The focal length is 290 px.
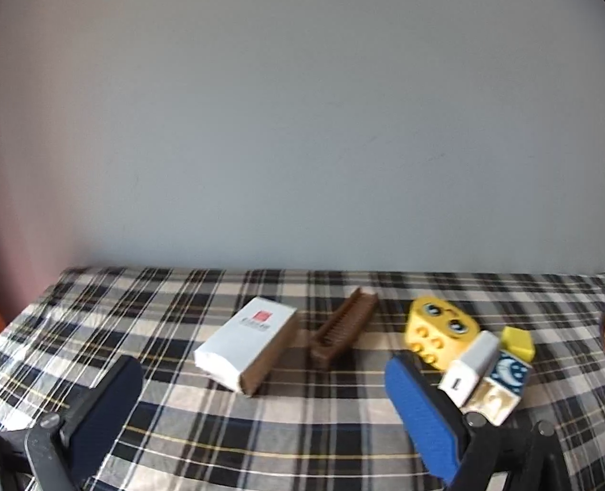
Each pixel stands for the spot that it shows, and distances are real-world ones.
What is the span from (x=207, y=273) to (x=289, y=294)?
106 millimetres

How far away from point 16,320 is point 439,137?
0.544 metres

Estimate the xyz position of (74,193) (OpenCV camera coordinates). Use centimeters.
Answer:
(-31.8, -8.4, 31.7)

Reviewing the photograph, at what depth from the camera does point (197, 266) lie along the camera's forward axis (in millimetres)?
344

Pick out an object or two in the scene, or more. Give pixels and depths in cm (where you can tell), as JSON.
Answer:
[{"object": "white charger", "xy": [468, 366], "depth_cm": 15.1}, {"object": "brown comb", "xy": [343, 327], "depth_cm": 22.5}, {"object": "moon", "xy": [502, 385], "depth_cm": 13.8}, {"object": "small yellow cube", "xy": [518, 342]}]

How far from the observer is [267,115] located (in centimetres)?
28.5

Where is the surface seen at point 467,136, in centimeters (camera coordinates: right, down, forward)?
(19.1, -12.7, 27.8)

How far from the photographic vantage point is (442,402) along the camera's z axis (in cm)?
7.2

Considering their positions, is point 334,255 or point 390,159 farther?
point 334,255

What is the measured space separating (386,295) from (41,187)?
0.506 m

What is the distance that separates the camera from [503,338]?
18.7 centimetres

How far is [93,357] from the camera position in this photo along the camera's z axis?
19.1cm

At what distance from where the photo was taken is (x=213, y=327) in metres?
0.239

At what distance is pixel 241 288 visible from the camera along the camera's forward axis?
0.976 feet

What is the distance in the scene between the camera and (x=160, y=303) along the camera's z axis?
27.0 cm

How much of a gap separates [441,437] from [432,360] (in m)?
0.150

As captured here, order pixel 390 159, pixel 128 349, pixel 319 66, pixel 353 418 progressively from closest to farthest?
pixel 353 418, pixel 128 349, pixel 319 66, pixel 390 159

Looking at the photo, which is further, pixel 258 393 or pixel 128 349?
pixel 128 349
